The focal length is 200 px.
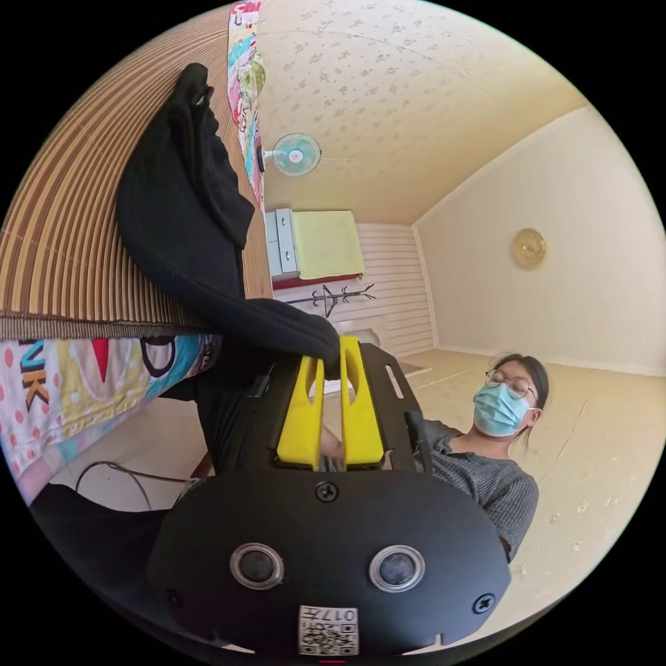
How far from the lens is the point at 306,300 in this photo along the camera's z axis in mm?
2541

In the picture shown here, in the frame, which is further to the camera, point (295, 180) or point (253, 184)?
point (295, 180)

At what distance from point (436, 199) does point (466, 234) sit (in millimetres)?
719

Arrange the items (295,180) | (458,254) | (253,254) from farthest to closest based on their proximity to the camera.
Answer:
1. (458,254)
2. (295,180)
3. (253,254)

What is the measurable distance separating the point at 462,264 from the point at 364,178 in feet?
5.897

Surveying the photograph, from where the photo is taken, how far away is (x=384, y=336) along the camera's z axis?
3.038m

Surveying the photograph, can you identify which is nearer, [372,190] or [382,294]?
[372,190]

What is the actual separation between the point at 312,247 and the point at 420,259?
80.58 inches

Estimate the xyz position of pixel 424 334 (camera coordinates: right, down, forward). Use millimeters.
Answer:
(1595, -111, 3287)

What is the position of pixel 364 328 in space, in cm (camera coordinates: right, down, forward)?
(43.4, -17.8, 293.2)

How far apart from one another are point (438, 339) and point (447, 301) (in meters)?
0.759

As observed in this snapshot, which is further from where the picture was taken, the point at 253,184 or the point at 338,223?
the point at 338,223

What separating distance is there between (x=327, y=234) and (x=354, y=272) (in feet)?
2.092

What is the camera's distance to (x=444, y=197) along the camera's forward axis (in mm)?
2162

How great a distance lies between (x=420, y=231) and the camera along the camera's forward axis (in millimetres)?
3001

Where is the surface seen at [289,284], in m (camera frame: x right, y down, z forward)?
(-0.611, -0.740, 2.479)

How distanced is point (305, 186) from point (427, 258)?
7.744 feet

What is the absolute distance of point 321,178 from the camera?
170.0 cm

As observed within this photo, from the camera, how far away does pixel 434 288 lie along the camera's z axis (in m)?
3.115

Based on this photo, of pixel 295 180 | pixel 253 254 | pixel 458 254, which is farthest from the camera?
pixel 458 254

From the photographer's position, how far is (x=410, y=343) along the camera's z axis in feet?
10.469

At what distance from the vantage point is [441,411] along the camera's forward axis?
129.4 cm

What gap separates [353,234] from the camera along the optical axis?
247.9 cm
